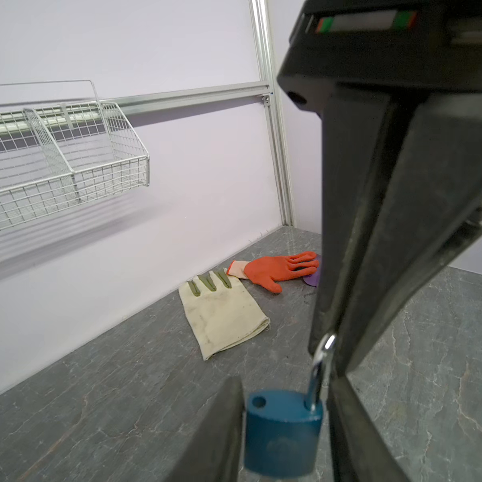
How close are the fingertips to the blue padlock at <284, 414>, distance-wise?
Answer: 11 millimetres
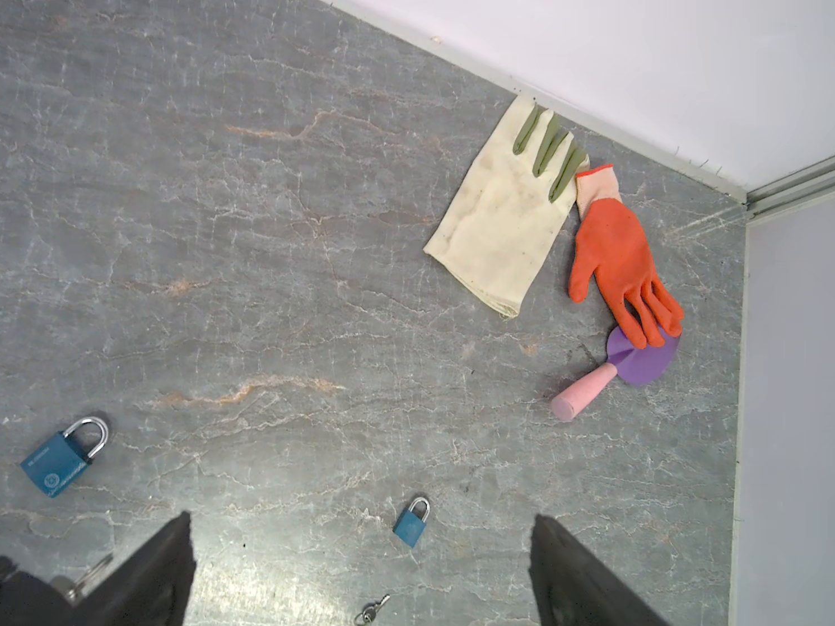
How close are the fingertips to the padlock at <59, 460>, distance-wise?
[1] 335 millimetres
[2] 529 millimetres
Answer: 1
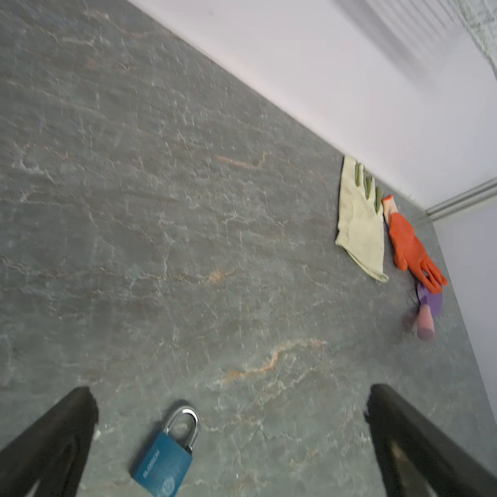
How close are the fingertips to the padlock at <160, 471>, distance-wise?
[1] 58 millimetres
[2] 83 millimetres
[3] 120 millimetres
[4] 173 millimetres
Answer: 4
